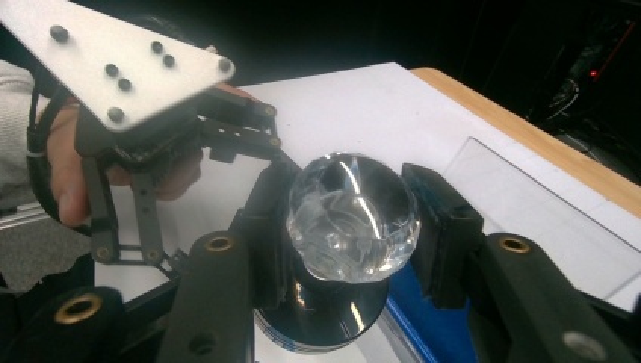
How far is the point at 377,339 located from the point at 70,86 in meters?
0.229

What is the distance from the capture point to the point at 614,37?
59.85 inches

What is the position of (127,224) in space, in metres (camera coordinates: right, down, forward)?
(-0.174, 0.039, 0.295)

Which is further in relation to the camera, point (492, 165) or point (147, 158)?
point (492, 165)

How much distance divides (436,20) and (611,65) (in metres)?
0.935

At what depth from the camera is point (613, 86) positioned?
5.120 feet

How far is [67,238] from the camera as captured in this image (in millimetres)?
1081

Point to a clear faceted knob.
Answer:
[353,217]

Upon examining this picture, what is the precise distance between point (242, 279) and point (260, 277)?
1.8 centimetres

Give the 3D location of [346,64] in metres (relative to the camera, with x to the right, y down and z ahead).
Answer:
(0.111, -0.479, 1.344)

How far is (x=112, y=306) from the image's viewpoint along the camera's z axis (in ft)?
0.183

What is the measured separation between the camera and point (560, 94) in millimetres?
1626

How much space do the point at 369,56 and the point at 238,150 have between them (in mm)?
1312

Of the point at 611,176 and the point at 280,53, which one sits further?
the point at 280,53

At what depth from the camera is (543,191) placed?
0.230 metres

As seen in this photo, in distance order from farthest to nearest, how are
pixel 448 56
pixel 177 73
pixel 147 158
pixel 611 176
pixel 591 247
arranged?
pixel 448 56 → pixel 611 176 → pixel 591 247 → pixel 147 158 → pixel 177 73

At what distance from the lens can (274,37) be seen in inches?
42.74

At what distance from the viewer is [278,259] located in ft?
0.260
